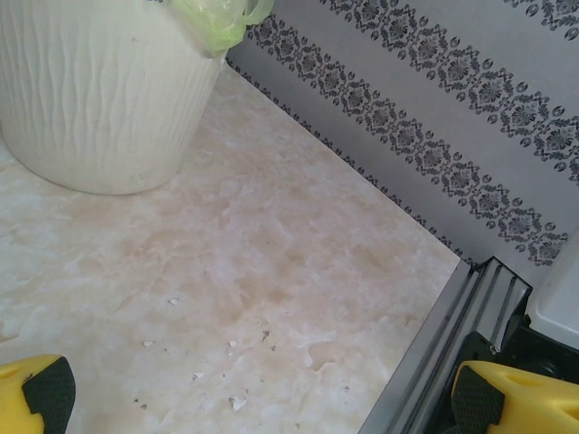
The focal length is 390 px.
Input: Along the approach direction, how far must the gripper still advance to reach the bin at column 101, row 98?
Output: About 28.5 cm, forward only.
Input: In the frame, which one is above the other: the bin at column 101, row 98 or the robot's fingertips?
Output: The bin at column 101, row 98 appears above the robot's fingertips in the frame.
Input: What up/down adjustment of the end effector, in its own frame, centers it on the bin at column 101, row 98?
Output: For the arm to point straight at the bin at column 101, row 98, its up/down shift in gripper coordinates is 3.5 cm up.
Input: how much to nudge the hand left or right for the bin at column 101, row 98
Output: For the bin at column 101, row 98: 14.3 cm to the left.
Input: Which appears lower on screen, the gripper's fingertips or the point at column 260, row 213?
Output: The gripper's fingertips are lower in the picture.
